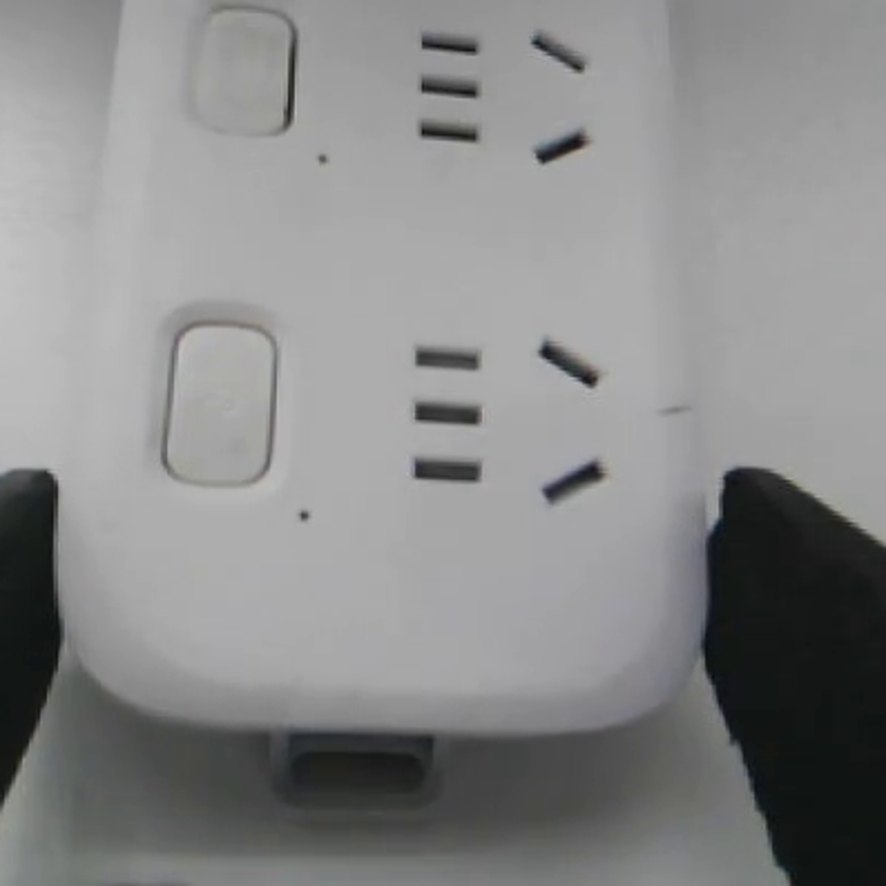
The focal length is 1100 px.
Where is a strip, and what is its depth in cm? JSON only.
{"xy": [387, 576], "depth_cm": 11.1}
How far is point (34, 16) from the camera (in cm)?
16.5
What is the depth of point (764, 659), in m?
0.079
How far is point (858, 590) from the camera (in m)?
0.091
